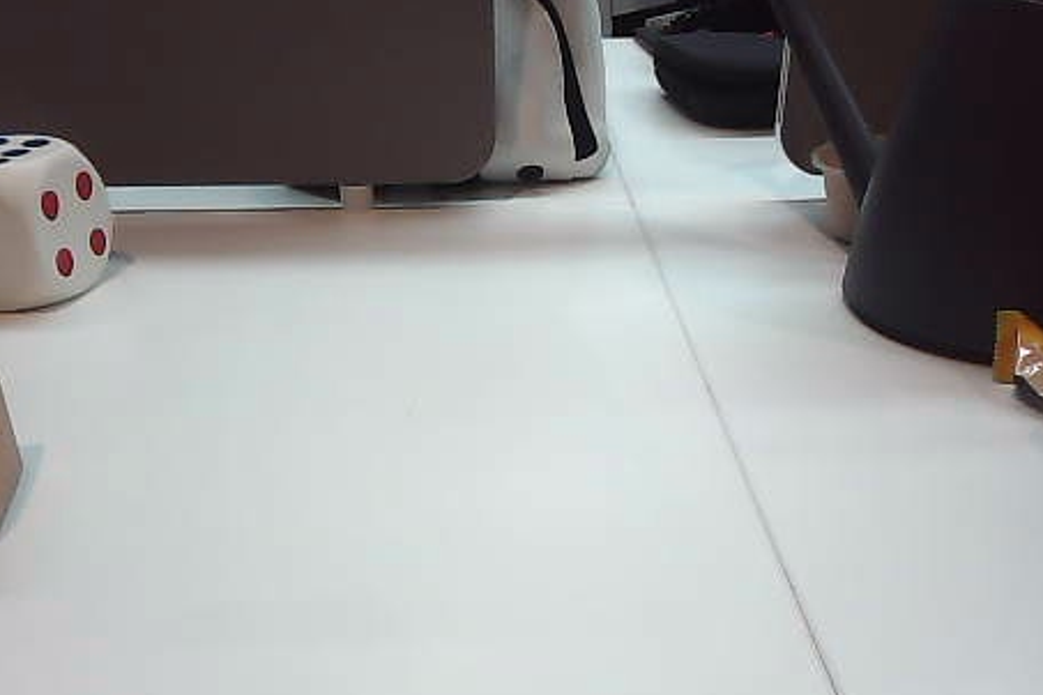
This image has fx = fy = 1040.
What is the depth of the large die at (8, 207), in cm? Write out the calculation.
Actual size ≈ 10.4 cm
Edges: (8, 134), (8, 309)
Size in pixels = 309 − 134 = 175 px
Depth = focal length × actual size ÷ size in pixels = 1040 × 10.4 ÷ 175 = 61.8 cm
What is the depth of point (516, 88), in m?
0.762
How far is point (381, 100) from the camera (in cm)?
71.8
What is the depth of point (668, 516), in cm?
41.4
